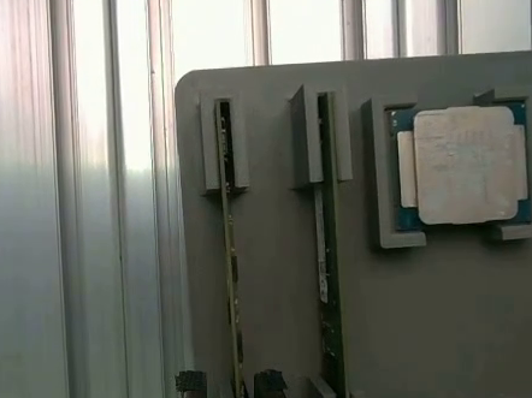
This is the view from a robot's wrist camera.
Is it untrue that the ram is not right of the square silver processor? No.
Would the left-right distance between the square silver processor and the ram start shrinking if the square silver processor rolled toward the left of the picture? Yes.
